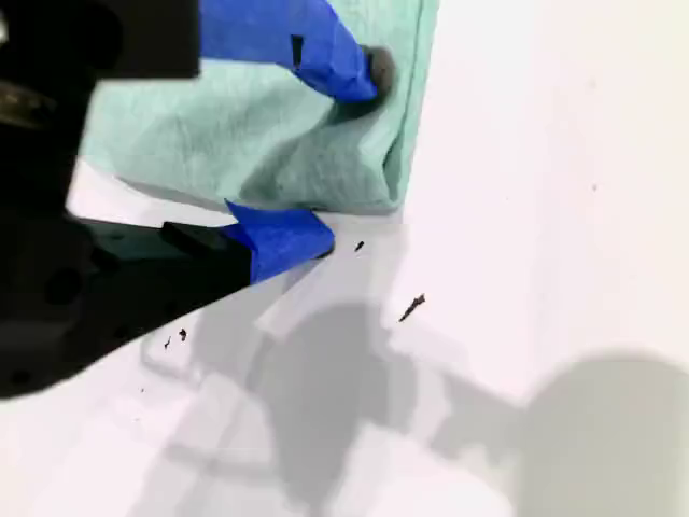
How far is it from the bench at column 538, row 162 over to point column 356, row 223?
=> approx. 3.6 centimetres
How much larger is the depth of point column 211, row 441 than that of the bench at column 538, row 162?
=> approx. 3.2 centimetres
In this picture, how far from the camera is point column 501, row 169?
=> approx. 7.3 centimetres
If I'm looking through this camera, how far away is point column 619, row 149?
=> approx. 6.5 centimetres
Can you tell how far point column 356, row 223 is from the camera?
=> approx. 8.8 centimetres
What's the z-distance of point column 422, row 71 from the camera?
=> approx. 8.1 centimetres
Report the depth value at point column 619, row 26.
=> approx. 6.7 centimetres
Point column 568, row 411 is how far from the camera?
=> approx. 6.5 centimetres
